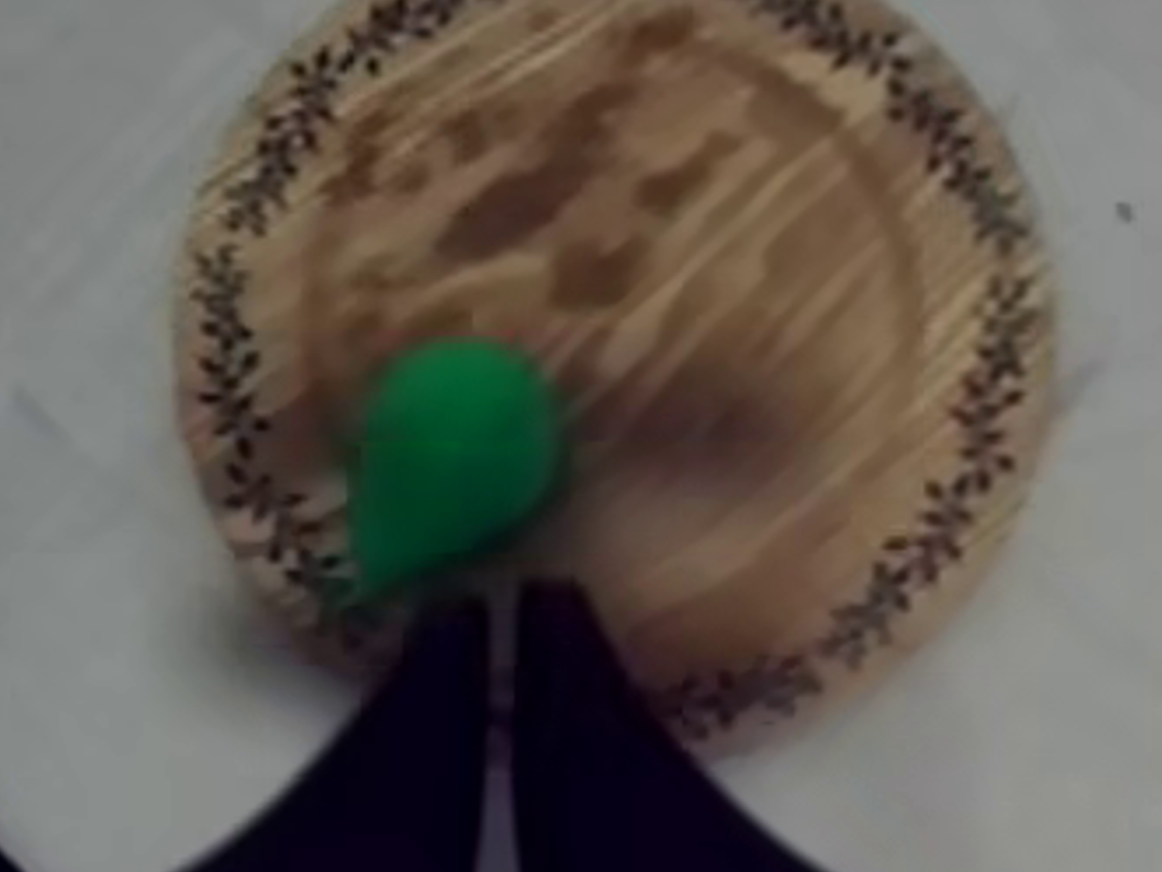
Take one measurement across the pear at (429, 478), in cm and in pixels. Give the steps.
Real span ≈ 6.6 cm
Edge pixels: (345, 468), (553, 493)
Span in the image = sqrt((553 - 345)^2 + (493 - 468)^2) = 209 px
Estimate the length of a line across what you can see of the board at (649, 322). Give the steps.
Real span ≈ 30.7 cm
Edge pixels: (198, 205), (1048, 427)
Span in the image = sqrt((1048 - 198)^2 + (427 - 205)^2) = 879 px
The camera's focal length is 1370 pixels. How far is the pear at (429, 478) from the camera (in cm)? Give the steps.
Distance = focal length * real span / span in the image = 1370 * 6.6 / 209 = 43.3 cm
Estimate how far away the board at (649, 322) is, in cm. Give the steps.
Distance = focal length * real span / span in the image = 1370 * 30.7 / 879 = 47.8 cm
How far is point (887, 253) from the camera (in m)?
0.465
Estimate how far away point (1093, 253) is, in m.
0.466
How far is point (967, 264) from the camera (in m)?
0.457
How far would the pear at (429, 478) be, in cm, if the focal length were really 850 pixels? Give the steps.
Distance = focal length * real span / span in the image = 850 * 6.6 / 209 = 26.8 cm
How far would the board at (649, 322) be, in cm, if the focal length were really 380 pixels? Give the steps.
Distance = focal length * real span / span in the image = 380 * 30.7 / 879 = 13.3 cm
